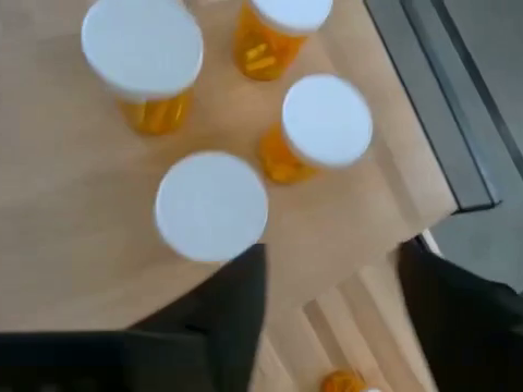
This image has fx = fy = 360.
What's the range from the camera to the white cap @ (213, 195)? No need to be exact. ~14 cm.
Determine the physical width of the white cap @ (213, 195). No need to be exact. ~4 cm.
